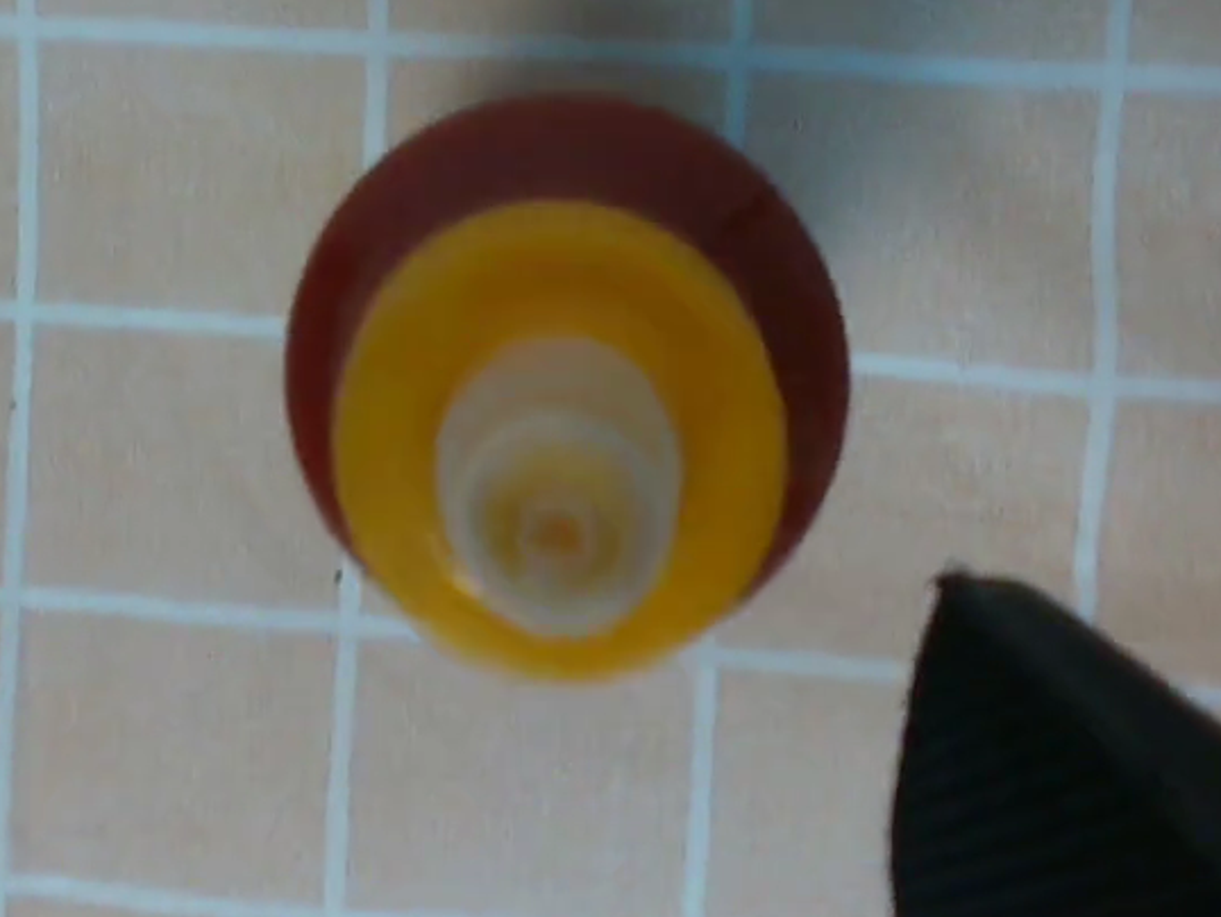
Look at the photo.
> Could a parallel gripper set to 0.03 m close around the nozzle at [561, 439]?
yes
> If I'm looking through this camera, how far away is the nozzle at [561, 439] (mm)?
131 mm
